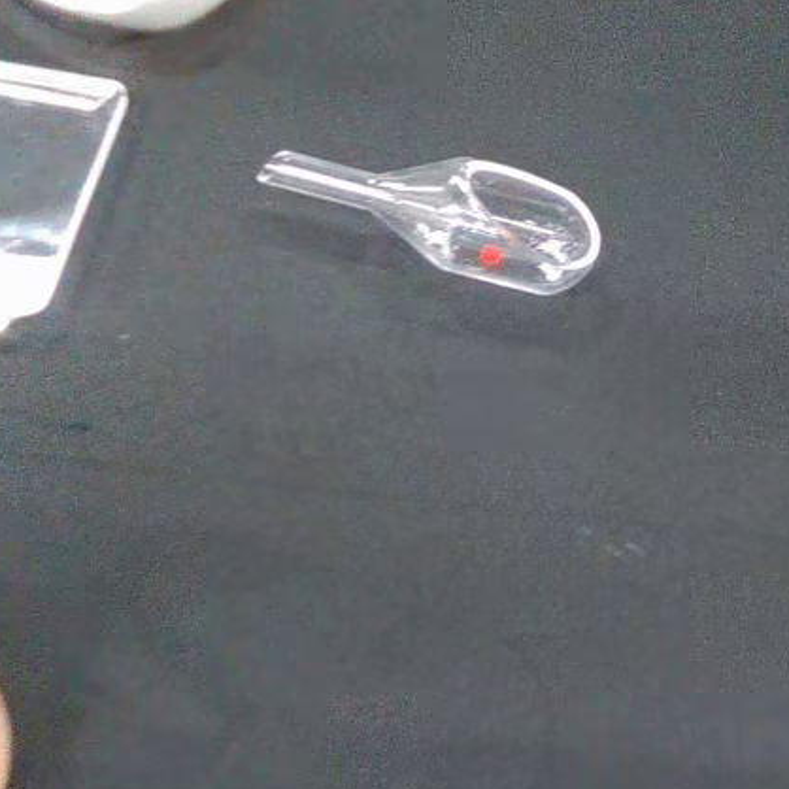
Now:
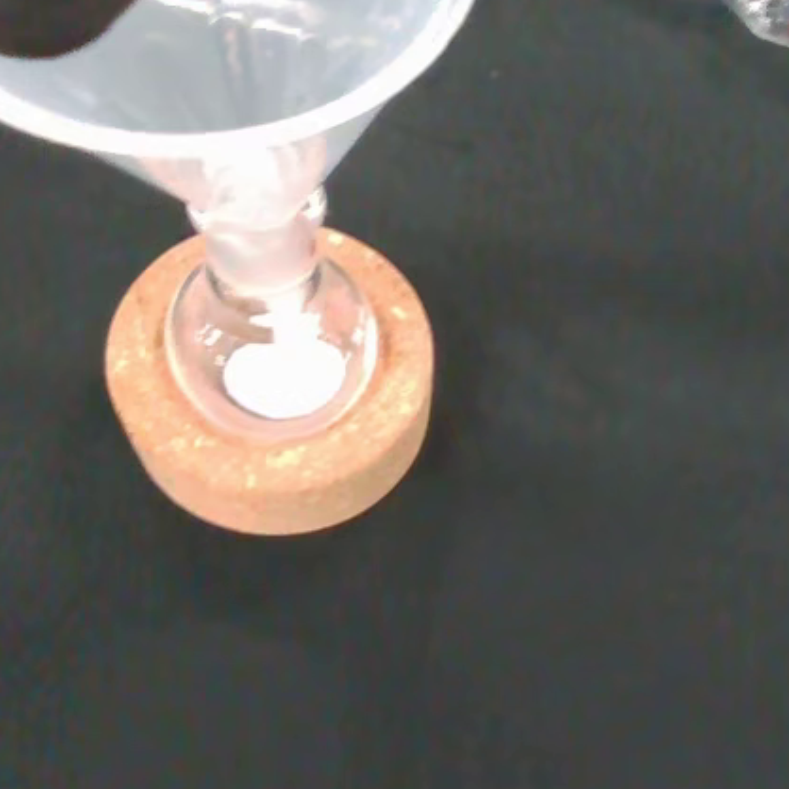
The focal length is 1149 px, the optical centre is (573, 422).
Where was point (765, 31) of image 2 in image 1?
[448, 262]
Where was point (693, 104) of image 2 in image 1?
[365, 349]
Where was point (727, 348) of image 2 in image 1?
[396, 637]
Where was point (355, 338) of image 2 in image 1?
out of view
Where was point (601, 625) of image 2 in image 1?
out of view
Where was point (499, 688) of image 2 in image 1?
out of view
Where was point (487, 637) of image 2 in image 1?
out of view
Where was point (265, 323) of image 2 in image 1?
out of view
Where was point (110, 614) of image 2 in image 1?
out of view
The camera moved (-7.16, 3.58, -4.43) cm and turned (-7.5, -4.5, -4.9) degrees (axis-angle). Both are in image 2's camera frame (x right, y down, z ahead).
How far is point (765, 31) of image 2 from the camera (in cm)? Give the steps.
Same point in image 1: (448, 262)
Lens distortion: small
With the camera's turn undone = (448, 262) rotated by (7.5, 4.5, 4.9) degrees = (557, 100)
Shift in x = 557 - 765 = -208 px
Pixels from centre = 557 - 573 = -16 px
Depth = (focal length * move right - pixels from centre * move ahead) / shift = (1149 * (-7.16) - (-16) * (-4.43)) / (-208) = (-8226.84 - 70.88) / (-208) = -8297.72 / (-208) = 39.9 cm
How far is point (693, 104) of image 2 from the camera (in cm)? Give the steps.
Same point in image 1: (365, 349)
Lens distortion: small
With the camera's turn undone = (365, 349) rotated by (7.5, 4.5, 4.9) degrees = (468, 184)
Shift in x = 468 - 693 = -225 px
Pixels from centre = 468 - 573 = -105 px
Depth = (focal length * move right - pixels from centre * move ahead) / shift = (1149 * (-7.16) - (-105) * (-4.43)) / (-225) = (-8226.84 - 465.15) / (-225) = -8691.99 / (-225) = 38.6 cm
